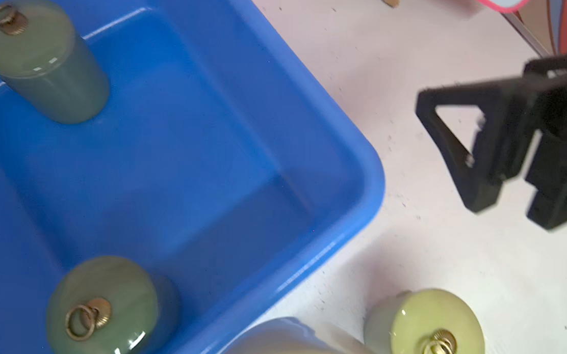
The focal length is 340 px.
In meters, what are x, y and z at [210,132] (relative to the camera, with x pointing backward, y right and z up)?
(-0.405, -0.082, 0.045)

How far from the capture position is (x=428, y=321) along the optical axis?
255 millimetres

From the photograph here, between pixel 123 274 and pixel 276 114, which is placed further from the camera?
pixel 276 114

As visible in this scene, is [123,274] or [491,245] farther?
[491,245]

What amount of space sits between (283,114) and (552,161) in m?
0.22

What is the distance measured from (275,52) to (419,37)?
26.4 centimetres

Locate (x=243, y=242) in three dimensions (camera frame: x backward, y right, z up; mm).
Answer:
(-362, -41, -66)

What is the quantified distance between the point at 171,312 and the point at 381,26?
1.361 feet

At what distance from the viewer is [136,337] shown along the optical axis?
0.799ft

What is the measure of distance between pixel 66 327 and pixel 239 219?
6.98 inches

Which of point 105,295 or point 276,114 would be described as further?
point 276,114

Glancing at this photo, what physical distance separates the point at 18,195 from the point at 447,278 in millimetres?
462

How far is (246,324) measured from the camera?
22.1cm

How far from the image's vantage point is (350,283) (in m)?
0.35

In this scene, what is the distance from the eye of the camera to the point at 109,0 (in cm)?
42.3

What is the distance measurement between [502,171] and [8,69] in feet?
1.28

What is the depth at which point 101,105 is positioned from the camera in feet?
1.31

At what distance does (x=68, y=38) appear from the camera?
33.5 cm

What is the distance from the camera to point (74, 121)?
394 millimetres

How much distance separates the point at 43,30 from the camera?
0.33 meters

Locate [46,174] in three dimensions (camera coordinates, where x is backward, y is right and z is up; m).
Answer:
(-0.378, -0.250, 0.000)

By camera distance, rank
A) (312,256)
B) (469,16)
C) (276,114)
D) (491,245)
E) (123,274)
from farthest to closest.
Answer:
(469,16) → (491,245) → (276,114) → (123,274) → (312,256)

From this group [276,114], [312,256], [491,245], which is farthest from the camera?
[491,245]
